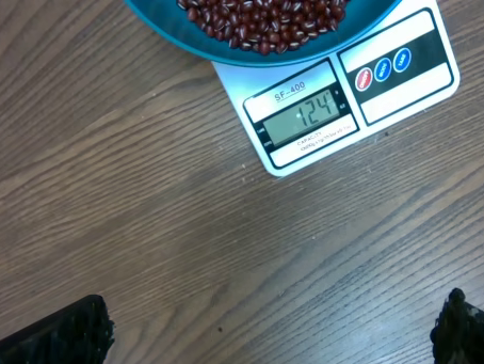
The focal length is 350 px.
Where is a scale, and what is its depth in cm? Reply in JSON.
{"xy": [315, 105], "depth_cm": 24.7}
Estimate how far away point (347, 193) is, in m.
0.276
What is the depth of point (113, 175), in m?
0.280
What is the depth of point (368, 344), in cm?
29.9
